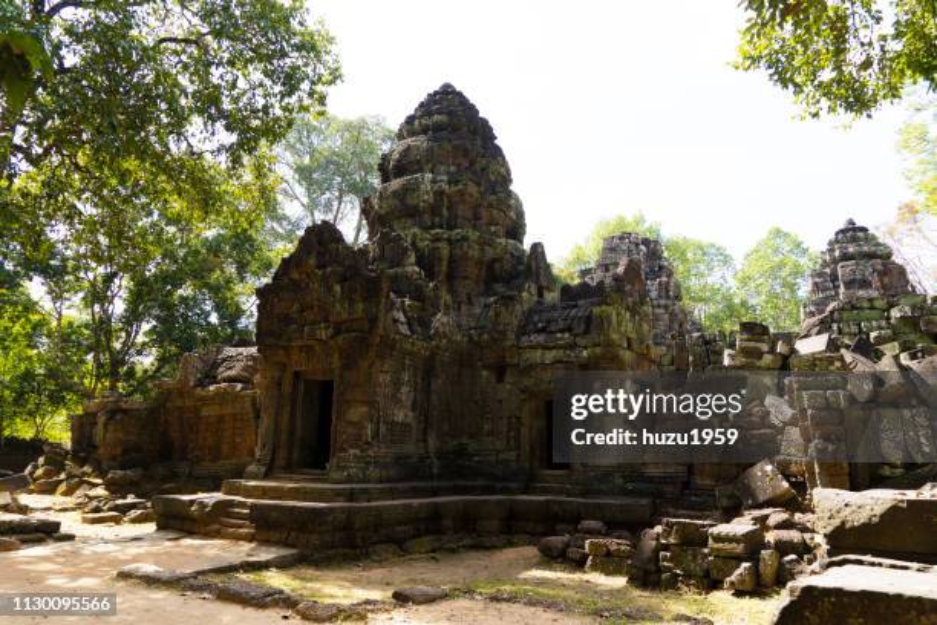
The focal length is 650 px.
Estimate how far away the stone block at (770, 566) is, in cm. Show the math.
Edge pixels: (770, 548), (766, 588)
Physical size ≈ 37.4 cm
Size in the image = √((770 - 766)² + (588 - 548)²) = 40 px
Distance = focal length · physical size / size in the image = 650 · 37.4 / 40 = 607.8 cm
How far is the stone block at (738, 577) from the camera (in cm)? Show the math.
Edge pixels: (724, 580), (758, 580)
Physical size ≈ 31.7 cm
Size in the image = 758 - 724 = 34 px
Distance = focal length · physical size / size in the image = 650 · 31.7 / 34 = 606.0 cm
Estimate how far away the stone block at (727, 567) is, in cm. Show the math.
Edge pixels: (708, 562), (742, 562)
Physical size ≈ 32.9 cm
Size in the image = 742 - 708 = 34 px
Distance = focal length · physical size / size in the image = 650 · 32.9 / 34 = 629.0 cm
